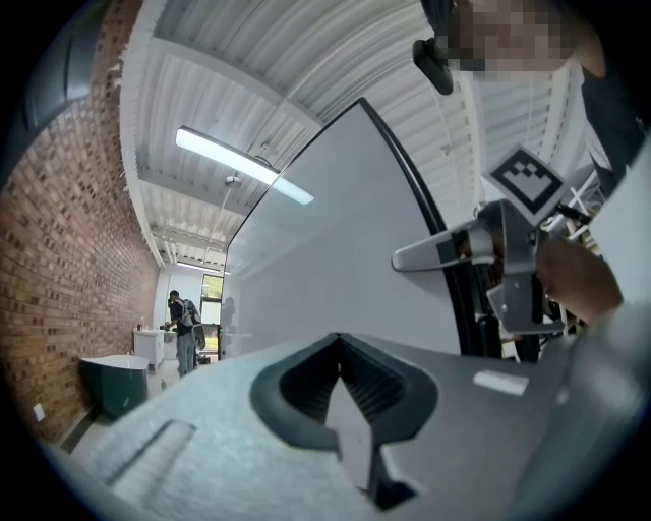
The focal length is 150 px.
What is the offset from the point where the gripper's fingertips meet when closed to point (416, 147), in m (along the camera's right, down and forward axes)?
(0.946, -1.270, 1.199)

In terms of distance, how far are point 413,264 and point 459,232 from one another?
5.1cm

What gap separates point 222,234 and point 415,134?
10.741 feet

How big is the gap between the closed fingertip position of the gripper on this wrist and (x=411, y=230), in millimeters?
131

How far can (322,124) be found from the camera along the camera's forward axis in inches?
41.67

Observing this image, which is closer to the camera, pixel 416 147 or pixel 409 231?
pixel 409 231

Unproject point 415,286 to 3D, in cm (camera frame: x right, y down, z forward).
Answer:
(9.0, 2.8, 14.5)

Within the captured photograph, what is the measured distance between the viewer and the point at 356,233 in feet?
0.697

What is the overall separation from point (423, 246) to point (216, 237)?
3370mm

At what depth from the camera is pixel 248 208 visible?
6.560 feet

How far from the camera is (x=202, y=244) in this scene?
2591mm

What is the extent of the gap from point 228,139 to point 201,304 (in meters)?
3.769

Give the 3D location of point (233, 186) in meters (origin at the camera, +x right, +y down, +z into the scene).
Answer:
(-0.926, -0.707, 1.278)

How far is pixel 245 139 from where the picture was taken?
3.775ft

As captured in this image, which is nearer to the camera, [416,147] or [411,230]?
[411,230]

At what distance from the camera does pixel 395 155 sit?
0.614 ft

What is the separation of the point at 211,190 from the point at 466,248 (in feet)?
7.917

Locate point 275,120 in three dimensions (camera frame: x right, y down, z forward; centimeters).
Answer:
(-46.9, -122.2, 103.9)

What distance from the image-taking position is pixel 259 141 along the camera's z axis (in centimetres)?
120.2

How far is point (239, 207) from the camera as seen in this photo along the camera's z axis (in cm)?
190.4

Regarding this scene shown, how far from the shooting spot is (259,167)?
1.101 m

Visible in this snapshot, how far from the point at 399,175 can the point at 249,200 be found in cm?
221.3
